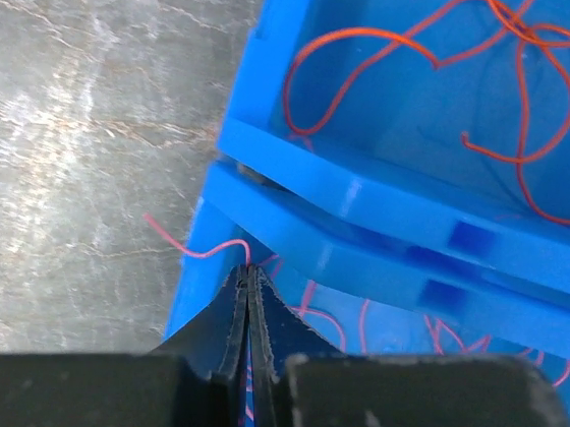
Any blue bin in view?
yep
